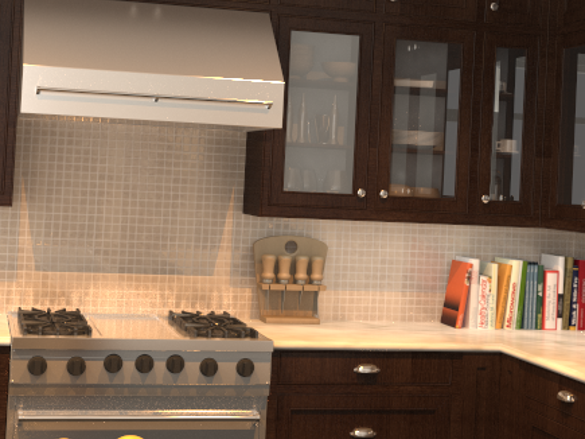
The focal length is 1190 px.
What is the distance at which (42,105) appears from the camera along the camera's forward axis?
13.3 feet

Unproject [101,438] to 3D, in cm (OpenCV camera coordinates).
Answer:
(-66, 75, 415)

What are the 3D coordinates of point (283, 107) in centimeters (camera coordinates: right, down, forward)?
(-3, -41, 429)

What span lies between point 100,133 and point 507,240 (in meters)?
1.82

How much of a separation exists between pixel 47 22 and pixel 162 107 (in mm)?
528

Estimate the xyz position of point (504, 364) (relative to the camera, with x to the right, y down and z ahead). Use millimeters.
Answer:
(795, 538, 4501)

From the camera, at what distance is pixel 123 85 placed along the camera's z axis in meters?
4.13

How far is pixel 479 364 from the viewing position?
4512mm

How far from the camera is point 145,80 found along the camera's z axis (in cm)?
415

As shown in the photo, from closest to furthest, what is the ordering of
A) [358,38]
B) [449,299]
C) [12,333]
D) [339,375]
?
[12,333] → [339,375] → [358,38] → [449,299]

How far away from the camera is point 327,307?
4989mm

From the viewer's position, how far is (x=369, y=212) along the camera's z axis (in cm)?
470

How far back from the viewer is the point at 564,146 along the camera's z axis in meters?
4.76

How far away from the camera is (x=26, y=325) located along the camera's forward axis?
4.16 metres

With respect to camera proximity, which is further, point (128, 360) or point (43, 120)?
point (43, 120)

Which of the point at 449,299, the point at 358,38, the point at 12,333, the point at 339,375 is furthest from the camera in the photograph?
the point at 449,299

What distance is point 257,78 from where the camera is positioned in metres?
4.26

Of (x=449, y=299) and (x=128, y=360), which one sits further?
(x=449, y=299)

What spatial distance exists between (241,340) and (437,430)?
0.85m

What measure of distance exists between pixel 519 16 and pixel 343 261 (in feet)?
4.08

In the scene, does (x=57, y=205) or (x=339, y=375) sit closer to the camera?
(x=339, y=375)

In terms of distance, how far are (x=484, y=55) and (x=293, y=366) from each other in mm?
1499

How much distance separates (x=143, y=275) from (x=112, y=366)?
2.51 ft
